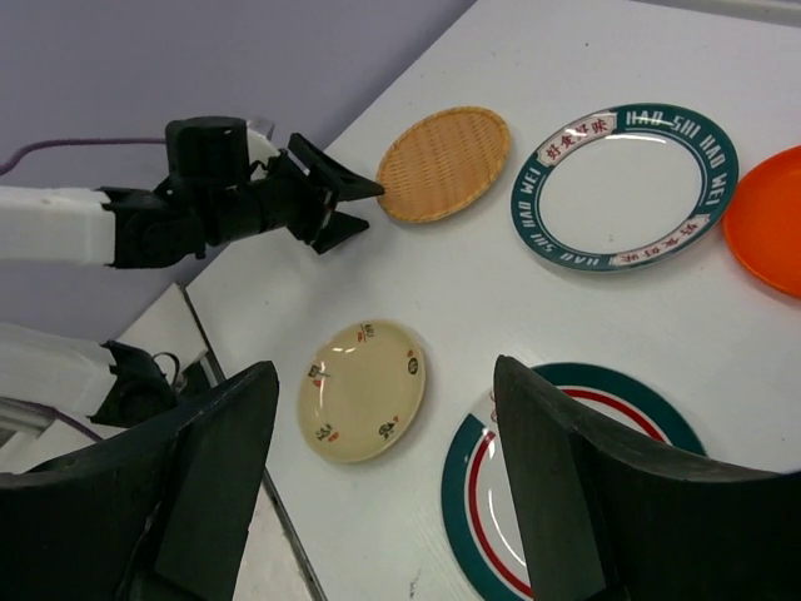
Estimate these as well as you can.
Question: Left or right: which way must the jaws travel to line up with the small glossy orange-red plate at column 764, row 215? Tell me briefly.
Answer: My answer: right.

